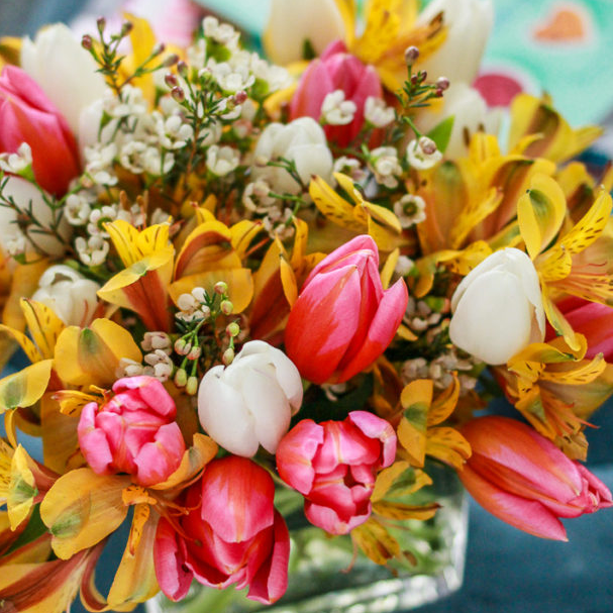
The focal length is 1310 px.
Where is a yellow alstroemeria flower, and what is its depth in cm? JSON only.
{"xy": [394, 29], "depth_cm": 51.7}
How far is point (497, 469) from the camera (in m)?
0.468
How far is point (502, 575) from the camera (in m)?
0.692
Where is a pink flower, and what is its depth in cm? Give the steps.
Location: (343, 314)
Opposite edges: (312, 382), (375, 243)
Apparent size = √((375 − 312)² + (382 − 243)²) = 153 px
True size ≈ 5.1 cm
Depth = focal length × true size ÷ apparent size = 1310 × 5.1 ÷ 153 = 43.7 cm
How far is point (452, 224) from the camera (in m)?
0.495
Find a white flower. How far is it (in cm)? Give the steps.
Location: (498, 308)
Opposite edges: (479, 360), (519, 250)
Apparent size = √((519 − 479)² + (360 − 250)²) = 117 px
True size ≈ 4.0 cm
Depth = focal length × true size ÷ apparent size = 1310 × 4.0 ÷ 117 = 44.8 cm
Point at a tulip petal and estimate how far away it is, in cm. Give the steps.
Location: (513, 507)
Opposite edges: (457, 475), (568, 538)
Apparent size = √((568 − 457)² + (538 − 475)²) = 128 px
True size ≈ 4.5 cm
Depth = focal length × true size ÷ apparent size = 1310 × 4.5 ÷ 128 = 46.1 cm
